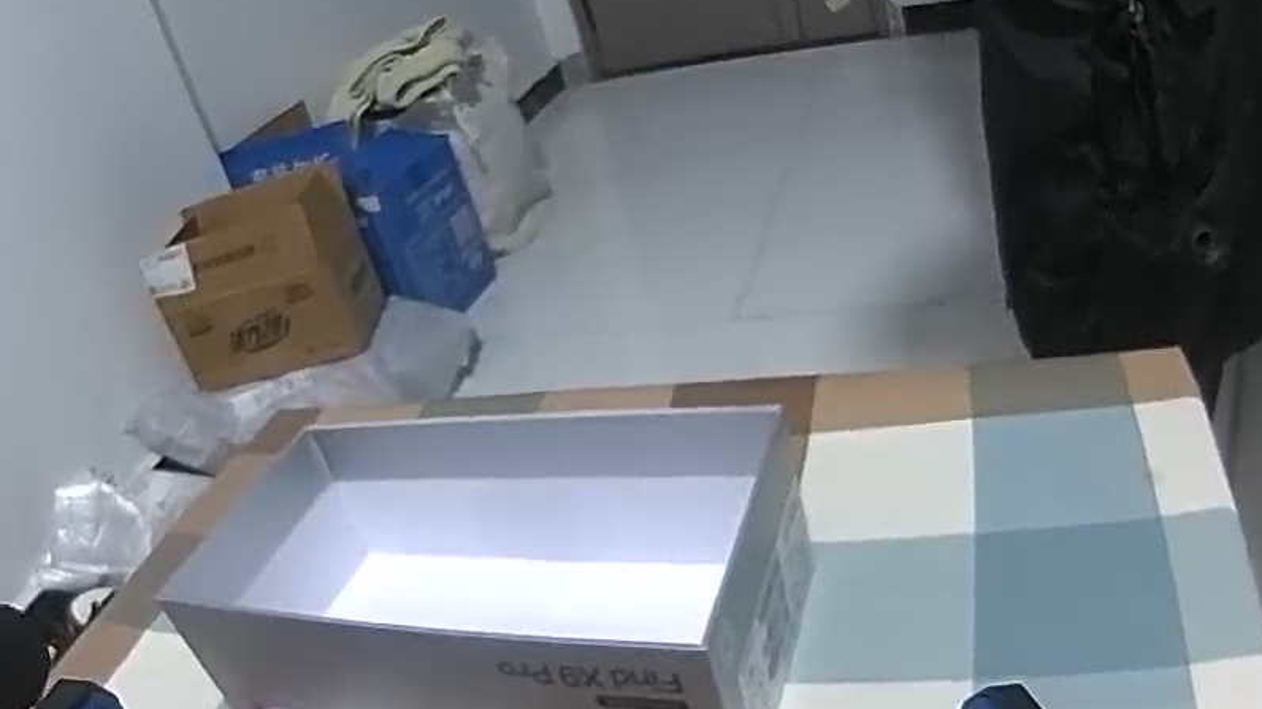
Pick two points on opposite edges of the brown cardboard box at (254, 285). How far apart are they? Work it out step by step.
Real size: about 29.1 cm
Edges: (161, 316), (364, 249)
Size in the image = sqrt((364 - 161)^2 + (316 - 249)^2) = 214 px
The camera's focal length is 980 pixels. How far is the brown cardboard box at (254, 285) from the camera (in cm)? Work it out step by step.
Depth = focal length * real size / size in the image = 980 * 29.1 / 214 = 133.3 cm
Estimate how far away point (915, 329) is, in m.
1.166
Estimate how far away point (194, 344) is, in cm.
126.0
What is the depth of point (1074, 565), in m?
0.264
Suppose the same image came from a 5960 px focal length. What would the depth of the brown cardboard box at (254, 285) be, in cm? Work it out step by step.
Depth = focal length * real size / size in the image = 5960 * 29.1 / 214 = 810.4 cm
